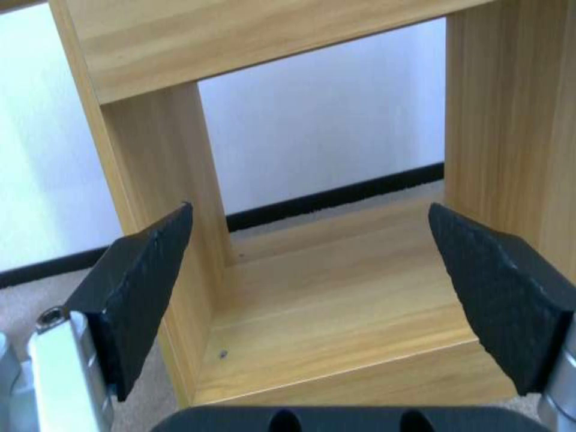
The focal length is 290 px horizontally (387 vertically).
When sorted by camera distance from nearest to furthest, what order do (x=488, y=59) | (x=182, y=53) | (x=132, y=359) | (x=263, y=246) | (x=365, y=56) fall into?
(x=132, y=359), (x=182, y=53), (x=488, y=59), (x=263, y=246), (x=365, y=56)

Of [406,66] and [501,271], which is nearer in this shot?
[501,271]

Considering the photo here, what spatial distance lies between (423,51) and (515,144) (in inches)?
20.61

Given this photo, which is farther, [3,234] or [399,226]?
[3,234]

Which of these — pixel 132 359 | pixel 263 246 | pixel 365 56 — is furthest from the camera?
pixel 365 56

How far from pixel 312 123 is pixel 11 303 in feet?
3.621

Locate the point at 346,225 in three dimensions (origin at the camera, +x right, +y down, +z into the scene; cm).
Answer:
(13.5, 1.9, 69.4)

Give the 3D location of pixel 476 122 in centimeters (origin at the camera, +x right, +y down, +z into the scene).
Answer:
(36.7, -13.8, 57.1)

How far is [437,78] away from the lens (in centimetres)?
93.0

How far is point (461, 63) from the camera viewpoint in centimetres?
59.7

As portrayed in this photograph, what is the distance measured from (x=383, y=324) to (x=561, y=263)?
0.262 meters

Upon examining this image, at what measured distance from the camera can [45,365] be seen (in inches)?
2.47

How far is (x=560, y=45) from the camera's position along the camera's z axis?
0.383 metres

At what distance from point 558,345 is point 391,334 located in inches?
14.81

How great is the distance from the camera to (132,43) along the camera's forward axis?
275 mm

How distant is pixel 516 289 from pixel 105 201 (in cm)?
117.8

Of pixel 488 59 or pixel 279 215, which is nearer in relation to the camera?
pixel 488 59

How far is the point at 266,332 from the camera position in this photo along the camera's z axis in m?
0.485

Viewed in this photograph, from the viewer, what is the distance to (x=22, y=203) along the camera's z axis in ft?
3.316

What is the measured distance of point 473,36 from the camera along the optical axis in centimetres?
55.1

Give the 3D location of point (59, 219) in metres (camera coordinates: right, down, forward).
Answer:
(-0.829, 0.012, 1.036)

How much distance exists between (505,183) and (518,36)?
7.08 inches

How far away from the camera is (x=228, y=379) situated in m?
0.430
